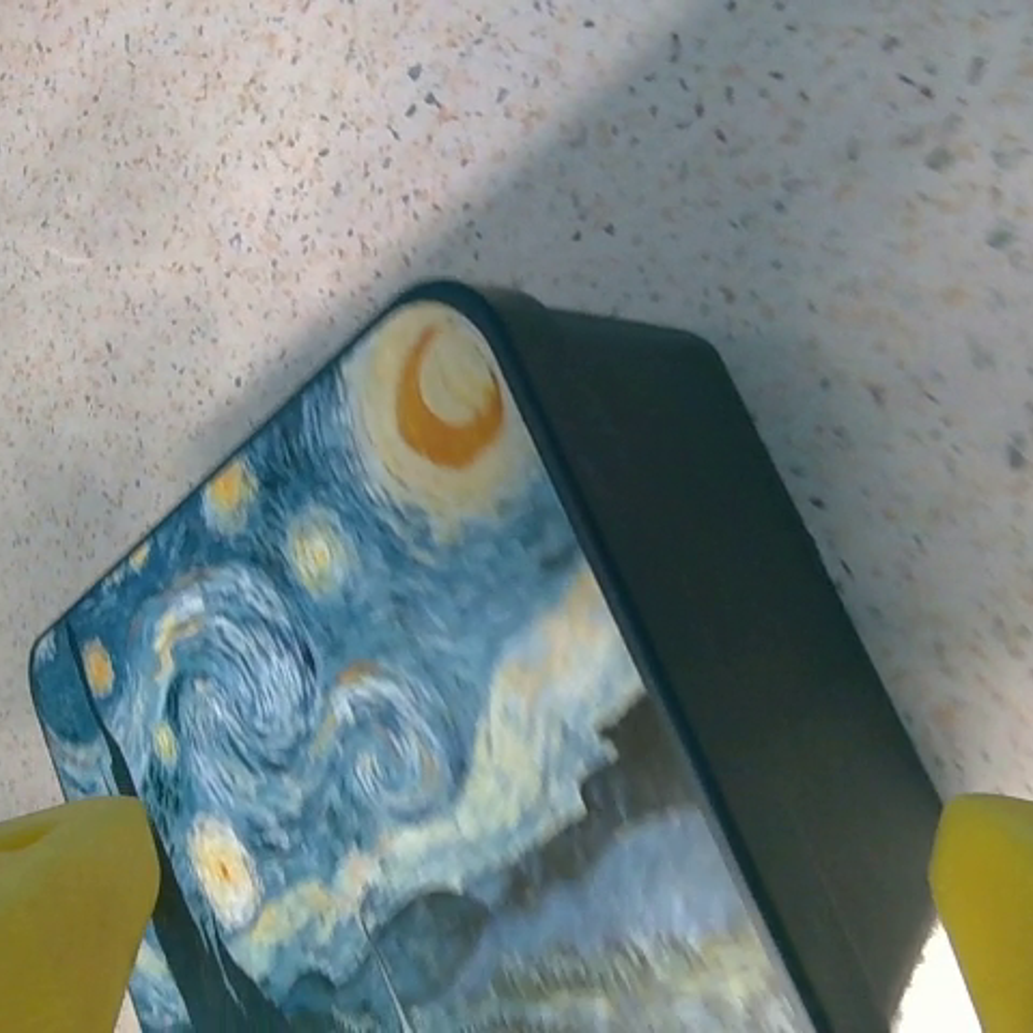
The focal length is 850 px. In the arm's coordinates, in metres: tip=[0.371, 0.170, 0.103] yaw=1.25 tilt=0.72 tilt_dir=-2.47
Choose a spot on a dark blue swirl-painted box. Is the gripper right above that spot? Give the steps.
Dark blue swirl-painted box: pixel (485, 698)
Going straight down, the gripper lands at: (623, 784)
Error right in the image ≈ -0.023 m
Error up in the image ≈ 0.008 m
Image right, in the arm's axes = (cos(yaw), sin(yaw)) = (cos(1.25), sin(1.25)) = (0.315, 0.949)
Image up, in the arm's axes = (-sin(yaw), cos(yaw)) = (-0.949, 0.315)
Move = error right · image right + error up · image up = -0.023 · (0.315, 0.949) + 0.008 · (-0.949, 0.315) = (-0.015, -0.019) m
Target = tip + move = (0.371, 0.170) + (-0.015, -0.019) = (0.356, 0.151) m
Distance to move = √((-0.015)² + (-0.019)²) = 0.024 m
Lined up (within 0.02 m)? 0.024 ≥ 0.02, so no
